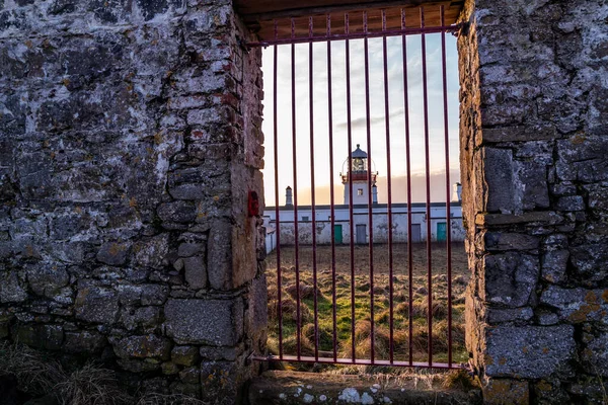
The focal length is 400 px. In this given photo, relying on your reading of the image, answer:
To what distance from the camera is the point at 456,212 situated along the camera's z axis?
67.6ft

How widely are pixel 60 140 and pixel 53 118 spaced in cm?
17

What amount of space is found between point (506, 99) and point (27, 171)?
3339mm

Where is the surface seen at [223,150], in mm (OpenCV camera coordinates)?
(-541, -350, 2713)

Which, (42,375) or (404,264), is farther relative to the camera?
(404,264)

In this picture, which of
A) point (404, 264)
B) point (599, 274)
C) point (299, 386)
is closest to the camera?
point (599, 274)

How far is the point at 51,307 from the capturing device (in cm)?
298

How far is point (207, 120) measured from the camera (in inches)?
108

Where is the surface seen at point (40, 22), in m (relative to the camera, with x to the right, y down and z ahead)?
(-1.96, -1.33, 2.99)

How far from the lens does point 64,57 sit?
2961 millimetres

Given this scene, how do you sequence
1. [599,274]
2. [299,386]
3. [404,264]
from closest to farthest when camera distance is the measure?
[599,274] < [299,386] < [404,264]

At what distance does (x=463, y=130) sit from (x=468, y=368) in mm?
1711

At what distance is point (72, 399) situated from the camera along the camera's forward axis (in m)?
2.52

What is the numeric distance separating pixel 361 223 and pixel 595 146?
18.1 meters

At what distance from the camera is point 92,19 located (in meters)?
2.93

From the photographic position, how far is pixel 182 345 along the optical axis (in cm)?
280

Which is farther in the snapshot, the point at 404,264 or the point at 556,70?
the point at 404,264

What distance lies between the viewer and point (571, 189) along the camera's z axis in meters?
2.39

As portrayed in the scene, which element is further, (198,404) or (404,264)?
(404,264)

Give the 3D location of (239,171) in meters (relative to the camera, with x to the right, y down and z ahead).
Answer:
(-0.46, -0.22, 2.87)

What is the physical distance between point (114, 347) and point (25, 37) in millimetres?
2374

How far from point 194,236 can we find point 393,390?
1.72 m

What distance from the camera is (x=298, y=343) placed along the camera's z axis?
306 cm
